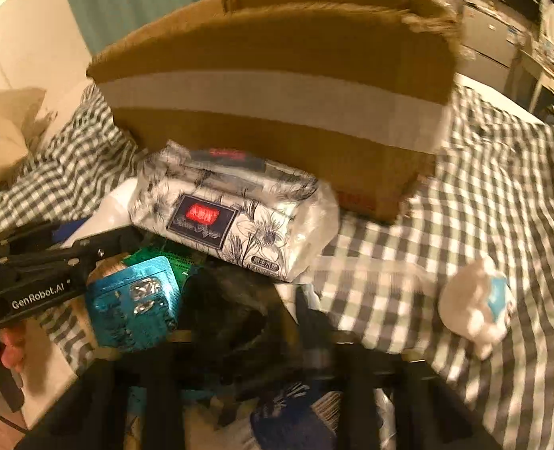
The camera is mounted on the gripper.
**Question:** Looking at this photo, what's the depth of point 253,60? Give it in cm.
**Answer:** 9.8 cm.

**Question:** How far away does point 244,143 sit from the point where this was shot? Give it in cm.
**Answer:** 15.4 cm.

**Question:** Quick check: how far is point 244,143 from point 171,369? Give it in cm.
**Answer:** 13.5 cm.

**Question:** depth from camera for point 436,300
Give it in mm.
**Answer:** 144 mm.

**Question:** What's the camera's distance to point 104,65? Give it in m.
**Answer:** 0.126 m.

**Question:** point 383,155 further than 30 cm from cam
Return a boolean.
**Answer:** False

